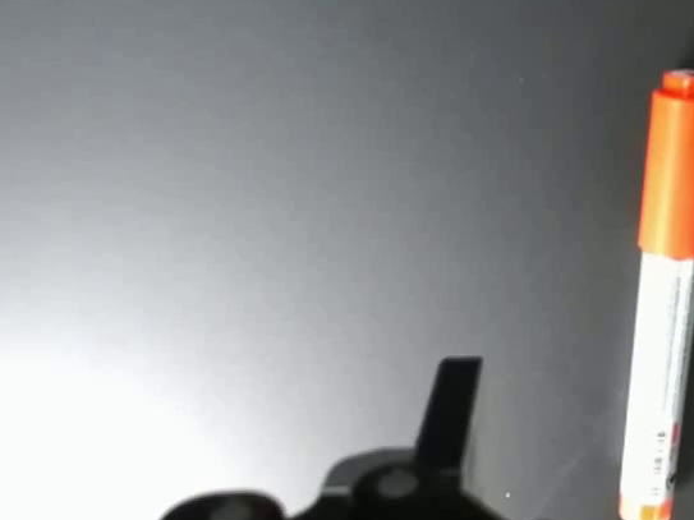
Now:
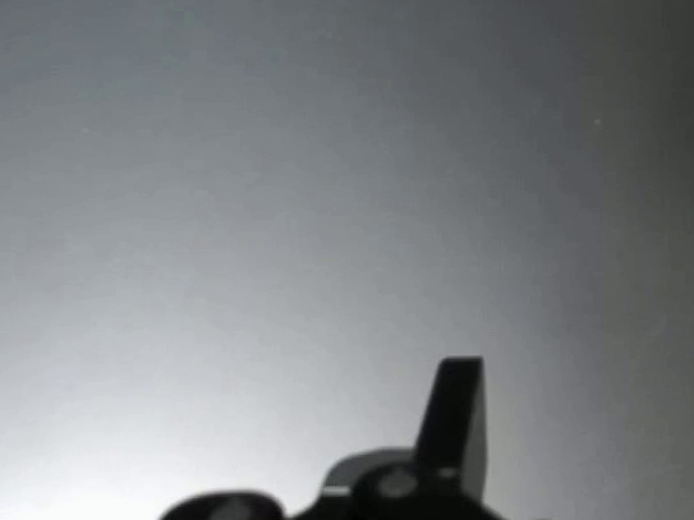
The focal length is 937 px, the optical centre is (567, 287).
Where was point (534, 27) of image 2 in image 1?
out of view
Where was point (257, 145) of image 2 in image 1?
[235, 55]
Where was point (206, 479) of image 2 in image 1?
[153, 330]
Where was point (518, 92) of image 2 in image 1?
[456, 46]
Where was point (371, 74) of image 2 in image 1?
[338, 12]
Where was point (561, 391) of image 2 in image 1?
[461, 298]
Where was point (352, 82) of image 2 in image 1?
[321, 16]
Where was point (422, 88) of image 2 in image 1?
[378, 31]
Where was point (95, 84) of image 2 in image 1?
out of view
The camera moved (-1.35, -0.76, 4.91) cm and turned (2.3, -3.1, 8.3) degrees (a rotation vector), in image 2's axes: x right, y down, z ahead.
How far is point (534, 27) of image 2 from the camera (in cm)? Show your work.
Match in image 1: out of view, so can't triangulate
Depth by eye ~ 20.1 cm
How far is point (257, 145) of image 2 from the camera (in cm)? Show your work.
Match in image 1: (235, 55)
Lens distortion: small
Without the rotation = (235, 55) rotated by (-2.3, 3.1, -8.3) degrees = (267, 143)
Disparity in x = 267 - 257 = 10 px
Pixels from centre = 267 - 567 = -300 px
Depth = (focal length * move right - pixels from centre * move ahead) / disparity = (937 * (-1.35) - (-300) * 4.91) / 10 = (-1264.95 - (-1473)) / 10 = 208.05 / 10 = 20.8 cm
